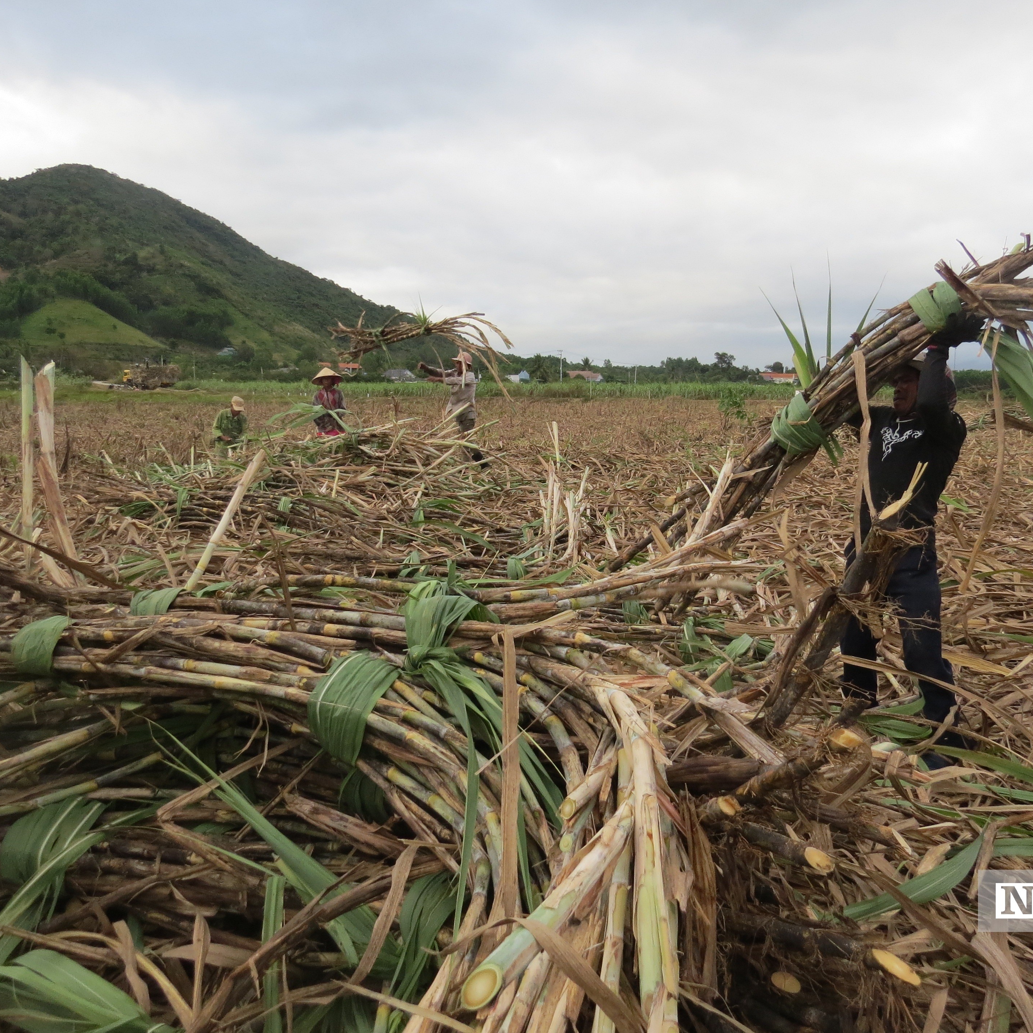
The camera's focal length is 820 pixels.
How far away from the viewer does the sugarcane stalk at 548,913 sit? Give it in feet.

approx. 4.0 feet

